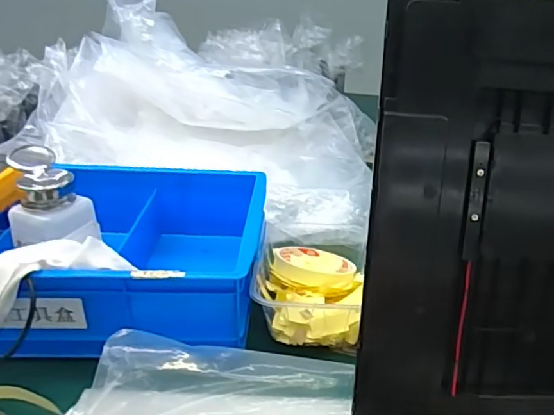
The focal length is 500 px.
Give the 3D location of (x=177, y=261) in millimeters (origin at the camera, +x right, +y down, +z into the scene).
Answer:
(-104, 58, 556)

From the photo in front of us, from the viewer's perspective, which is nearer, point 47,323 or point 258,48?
point 47,323

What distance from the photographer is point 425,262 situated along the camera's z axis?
0.301m

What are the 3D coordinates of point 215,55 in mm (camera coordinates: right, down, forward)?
(-111, -288, 947)

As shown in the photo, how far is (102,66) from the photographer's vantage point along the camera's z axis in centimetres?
72.9

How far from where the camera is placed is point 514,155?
0.943 feet

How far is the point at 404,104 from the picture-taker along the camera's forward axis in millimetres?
281

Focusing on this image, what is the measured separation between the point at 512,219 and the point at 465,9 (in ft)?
0.426

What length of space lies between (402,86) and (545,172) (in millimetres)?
106

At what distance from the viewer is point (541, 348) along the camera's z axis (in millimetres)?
322

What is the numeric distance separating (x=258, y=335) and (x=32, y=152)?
0.248 metres

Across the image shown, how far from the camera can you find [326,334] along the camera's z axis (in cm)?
42.0

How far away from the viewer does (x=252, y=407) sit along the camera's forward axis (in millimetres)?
371

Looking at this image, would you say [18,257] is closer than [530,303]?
No

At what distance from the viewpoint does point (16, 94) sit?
768 mm

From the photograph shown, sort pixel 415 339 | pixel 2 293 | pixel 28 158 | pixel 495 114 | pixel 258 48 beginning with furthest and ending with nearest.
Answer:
pixel 258 48 → pixel 28 158 → pixel 2 293 → pixel 415 339 → pixel 495 114

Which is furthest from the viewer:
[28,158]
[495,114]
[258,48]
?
[258,48]

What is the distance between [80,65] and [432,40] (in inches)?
23.70

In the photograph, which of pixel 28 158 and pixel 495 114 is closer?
pixel 495 114

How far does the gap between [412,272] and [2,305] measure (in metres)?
0.293

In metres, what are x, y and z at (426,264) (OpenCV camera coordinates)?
(0.093, 0.035, 0.301)

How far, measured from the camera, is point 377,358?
32.0cm

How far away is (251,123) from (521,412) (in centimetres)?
53.5
